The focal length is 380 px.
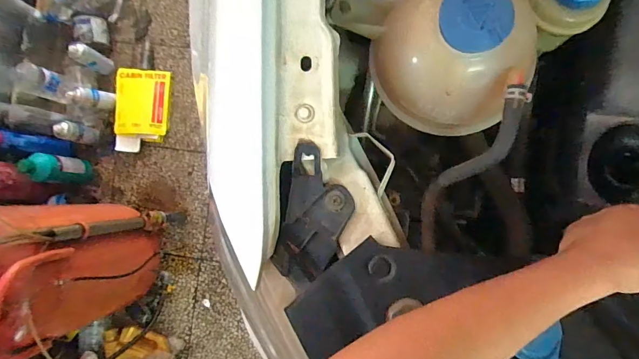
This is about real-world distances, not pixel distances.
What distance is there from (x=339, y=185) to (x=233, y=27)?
0.19 m

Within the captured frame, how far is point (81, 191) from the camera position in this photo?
54.82 inches

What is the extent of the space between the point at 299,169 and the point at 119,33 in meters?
1.47

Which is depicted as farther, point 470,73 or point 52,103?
point 52,103

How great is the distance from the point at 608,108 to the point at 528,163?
0.325ft

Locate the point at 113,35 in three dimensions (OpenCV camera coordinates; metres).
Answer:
(-0.796, -0.554, 1.467)

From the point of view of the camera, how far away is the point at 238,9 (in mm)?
381

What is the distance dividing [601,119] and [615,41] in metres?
0.09

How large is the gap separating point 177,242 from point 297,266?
115.0 centimetres

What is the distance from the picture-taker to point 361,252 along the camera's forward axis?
1.152 feet

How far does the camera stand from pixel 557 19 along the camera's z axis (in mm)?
398

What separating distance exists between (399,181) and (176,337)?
113.7 cm

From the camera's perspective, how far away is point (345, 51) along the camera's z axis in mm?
536

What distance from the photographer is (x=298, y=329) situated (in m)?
0.36

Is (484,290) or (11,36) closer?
(484,290)

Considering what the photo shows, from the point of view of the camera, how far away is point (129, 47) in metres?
1.50

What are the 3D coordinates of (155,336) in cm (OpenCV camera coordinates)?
(-55.5, 53.3, 129.1)

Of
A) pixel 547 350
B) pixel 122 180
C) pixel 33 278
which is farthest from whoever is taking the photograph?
pixel 122 180

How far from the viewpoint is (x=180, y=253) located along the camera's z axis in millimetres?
1388

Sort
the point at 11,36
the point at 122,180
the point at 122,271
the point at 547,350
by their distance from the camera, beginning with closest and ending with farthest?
the point at 547,350 < the point at 122,271 < the point at 122,180 < the point at 11,36

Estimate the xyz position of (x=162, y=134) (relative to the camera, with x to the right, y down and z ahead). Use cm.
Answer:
(-56.9, -16.4, 138.2)

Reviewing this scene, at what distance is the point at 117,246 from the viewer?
1117mm

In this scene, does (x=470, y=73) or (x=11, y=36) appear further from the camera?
(x=11, y=36)
